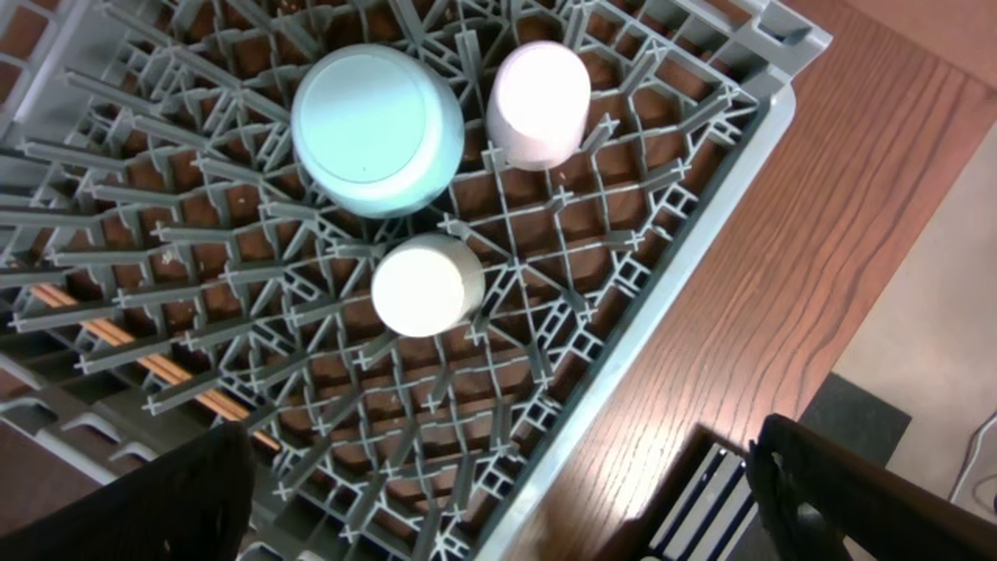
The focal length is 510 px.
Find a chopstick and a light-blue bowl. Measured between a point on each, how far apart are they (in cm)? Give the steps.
Chopstick: at (167, 371), depth: about 41.4 cm
Light-blue bowl: at (376, 111), depth: about 31.8 cm
Offset in the image plane: about 26.7 cm
Depth offset = 41.4 - 31.8 = 9.6 cm
Total distance = sqrt(offset in the image plane^2 + depth offset^2) = sqrt(26.7^2 + 9.6^2) = 28.4 cm
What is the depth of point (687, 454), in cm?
42.4
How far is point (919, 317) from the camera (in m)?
1.172
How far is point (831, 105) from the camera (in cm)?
40.0
